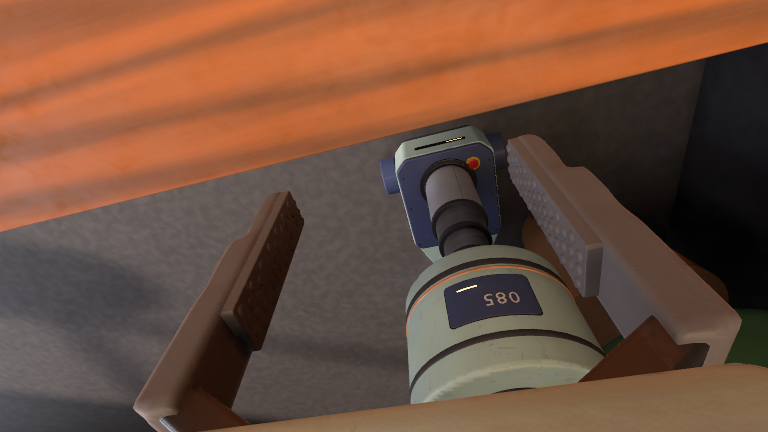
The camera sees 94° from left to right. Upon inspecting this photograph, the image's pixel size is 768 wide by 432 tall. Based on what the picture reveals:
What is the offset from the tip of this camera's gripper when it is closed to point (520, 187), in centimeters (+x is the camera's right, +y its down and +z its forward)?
(4.0, 0.3, -1.5)

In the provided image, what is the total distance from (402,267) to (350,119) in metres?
1.47

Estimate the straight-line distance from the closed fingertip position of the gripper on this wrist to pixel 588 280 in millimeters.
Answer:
73

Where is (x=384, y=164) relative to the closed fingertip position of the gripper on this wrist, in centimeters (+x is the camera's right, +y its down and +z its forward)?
(-0.3, -18.3, 121.9)

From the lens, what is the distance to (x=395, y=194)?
1.54m

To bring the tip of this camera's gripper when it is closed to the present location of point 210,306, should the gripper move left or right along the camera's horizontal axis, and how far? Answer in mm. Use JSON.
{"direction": "left", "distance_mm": 48}

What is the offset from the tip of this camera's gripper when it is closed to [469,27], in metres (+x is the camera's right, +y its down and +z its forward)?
(0.070, -0.155, 0.182)

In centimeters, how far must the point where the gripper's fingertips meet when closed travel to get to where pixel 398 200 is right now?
143.0

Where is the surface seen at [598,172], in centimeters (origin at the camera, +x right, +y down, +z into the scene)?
(88.8, -18.0, 147.6)

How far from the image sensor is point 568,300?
0.62 m

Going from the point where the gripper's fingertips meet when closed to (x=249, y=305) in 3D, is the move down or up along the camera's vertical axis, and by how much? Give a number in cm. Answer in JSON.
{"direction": "down", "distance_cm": 3.6}

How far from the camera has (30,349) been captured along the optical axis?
218.3 centimetres

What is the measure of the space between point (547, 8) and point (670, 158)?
4.987 ft

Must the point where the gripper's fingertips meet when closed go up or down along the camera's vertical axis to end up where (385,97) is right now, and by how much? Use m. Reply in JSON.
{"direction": "up", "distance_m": 0.104}

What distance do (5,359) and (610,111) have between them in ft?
11.80

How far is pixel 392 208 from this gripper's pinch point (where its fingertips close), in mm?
1451

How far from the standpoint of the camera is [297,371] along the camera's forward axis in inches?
89.79

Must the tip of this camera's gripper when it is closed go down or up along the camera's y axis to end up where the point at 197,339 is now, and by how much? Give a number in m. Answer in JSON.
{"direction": "down", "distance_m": 0.040}

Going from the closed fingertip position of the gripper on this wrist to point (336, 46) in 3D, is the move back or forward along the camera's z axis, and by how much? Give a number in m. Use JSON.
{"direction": "forward", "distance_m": 0.192}

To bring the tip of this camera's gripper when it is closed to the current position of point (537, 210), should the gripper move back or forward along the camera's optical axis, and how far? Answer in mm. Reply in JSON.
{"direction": "back", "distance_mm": 32}
